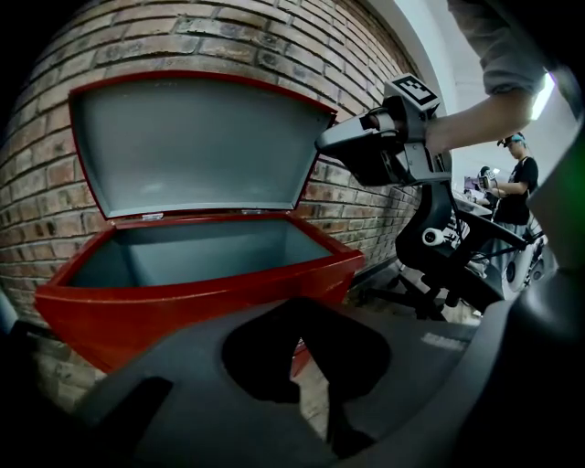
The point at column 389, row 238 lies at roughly 34.9 inches from the camera.
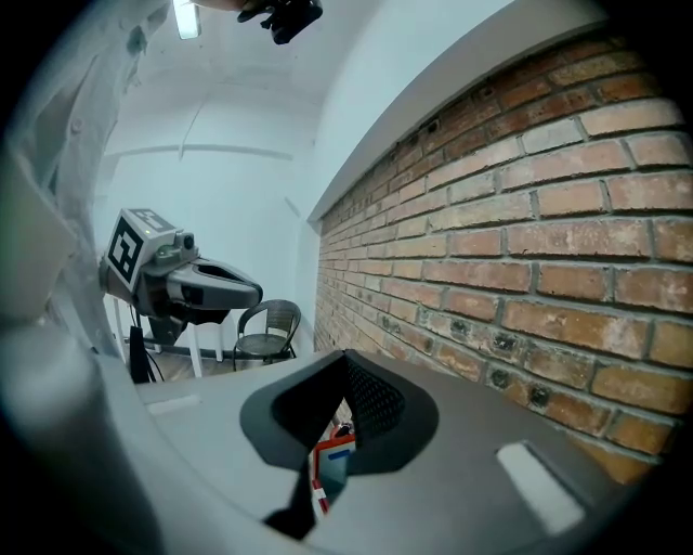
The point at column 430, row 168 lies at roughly 14.7 inches from the camera.
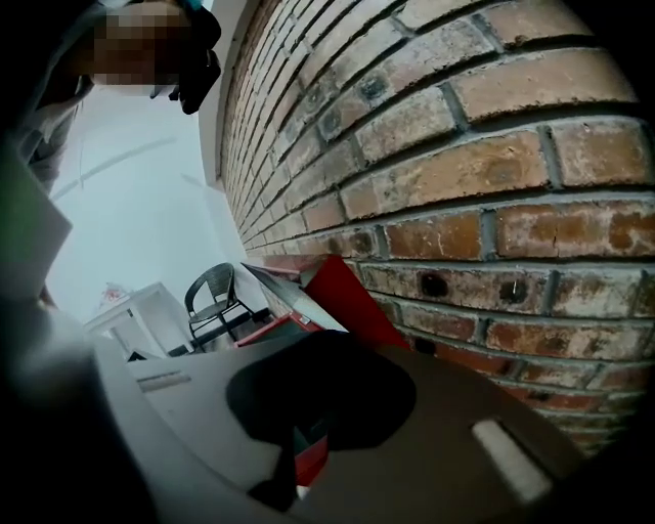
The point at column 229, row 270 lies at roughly 47.2 inches from the camera.
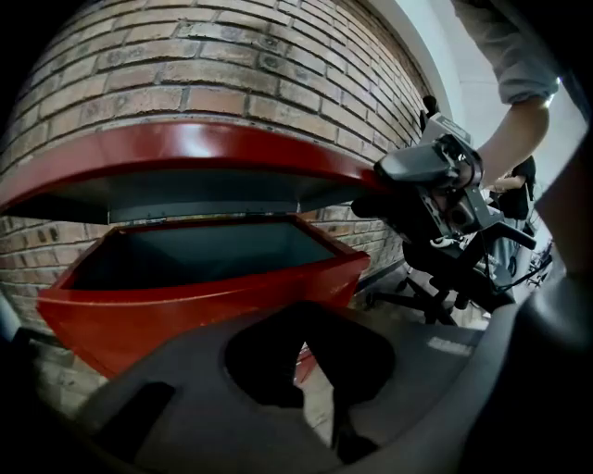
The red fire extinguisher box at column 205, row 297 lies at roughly 2.6 inches from the camera.
